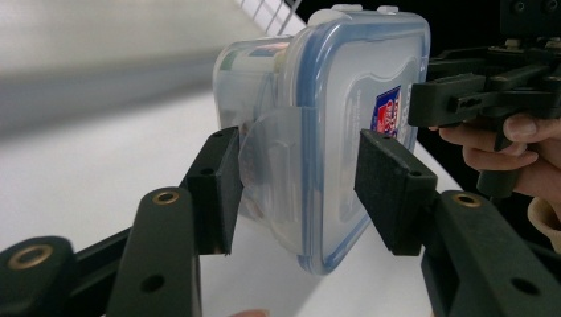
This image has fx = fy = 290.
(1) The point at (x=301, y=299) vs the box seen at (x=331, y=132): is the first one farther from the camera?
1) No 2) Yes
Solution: 2
